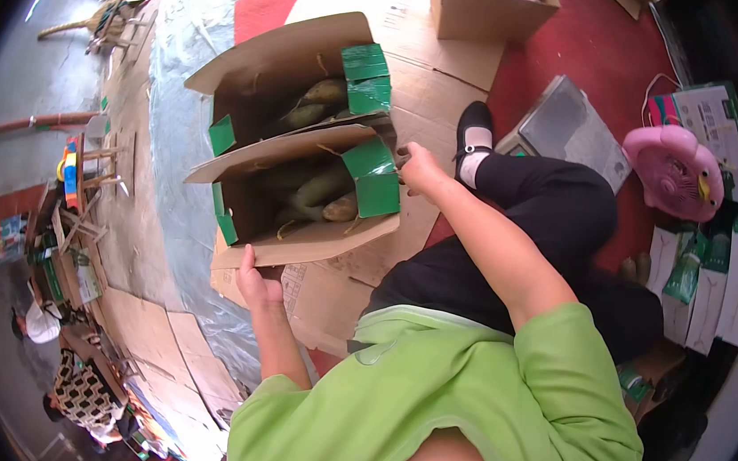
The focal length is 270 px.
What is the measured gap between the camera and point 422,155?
386 millimetres

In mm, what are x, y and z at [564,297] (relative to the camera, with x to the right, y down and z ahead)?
(183, 62, 201)

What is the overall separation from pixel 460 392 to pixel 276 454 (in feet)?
0.537

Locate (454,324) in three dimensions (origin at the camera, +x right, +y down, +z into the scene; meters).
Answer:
(0.110, 0.120, 0.322)

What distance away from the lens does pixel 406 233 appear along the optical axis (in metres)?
0.716

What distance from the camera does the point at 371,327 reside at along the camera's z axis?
39.6cm

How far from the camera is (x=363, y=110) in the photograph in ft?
1.360

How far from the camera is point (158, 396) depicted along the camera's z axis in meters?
1.339

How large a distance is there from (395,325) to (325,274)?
455 mm

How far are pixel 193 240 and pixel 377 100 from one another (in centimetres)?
82.2

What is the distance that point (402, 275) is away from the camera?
40.6 cm

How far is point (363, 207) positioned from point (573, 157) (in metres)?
0.520

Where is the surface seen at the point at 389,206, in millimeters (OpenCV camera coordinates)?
(33, -38, 434)

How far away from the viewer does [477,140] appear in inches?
22.85

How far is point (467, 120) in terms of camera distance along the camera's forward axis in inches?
24.02

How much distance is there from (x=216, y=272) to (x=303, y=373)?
667 mm

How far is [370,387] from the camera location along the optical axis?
0.663 ft
